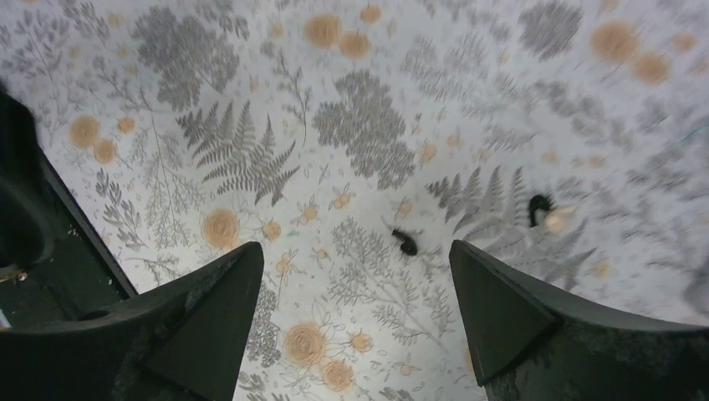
Prompt: The surface at column 252, row 43 and the surface at column 441, row 59: distance?
(1) 31.7 centimeters (2) 20.9 centimeters (3) 13.7 centimeters
Response: 2

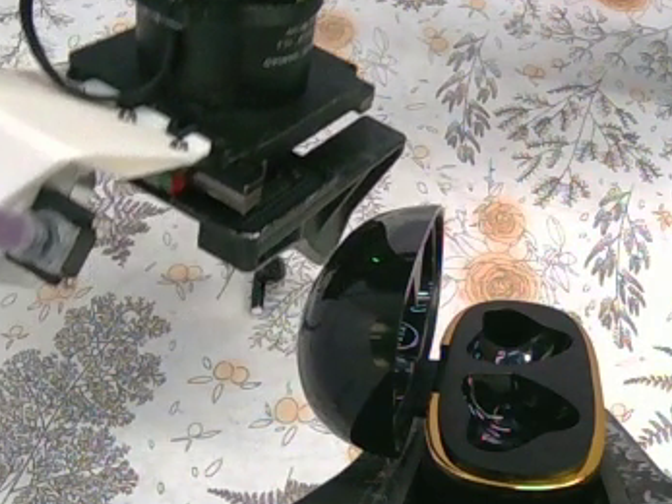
Prompt: The surface at column 636, row 330 and the surface at column 161, row 161: distance?
(1) 26.5 centimeters (2) 47.5 centimeters (3) 14.8 centimeters (4) 8.2 centimeters
Response: 1

